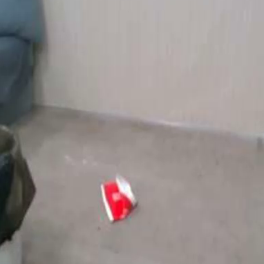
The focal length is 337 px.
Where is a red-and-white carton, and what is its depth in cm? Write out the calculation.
Position in the image: (117, 199)
Edge pixels: (103, 205), (132, 193)
Apparent size = sqrt((132 - 103)^2 + (205 - 193)^2) = 31 px
Actual size: about 10.1 cm
Depth = focal length * actual size / apparent size = 337 * 10.1 / 31 = 109.8 cm
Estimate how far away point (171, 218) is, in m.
1.051
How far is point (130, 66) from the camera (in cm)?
167.5
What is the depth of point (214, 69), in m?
1.560
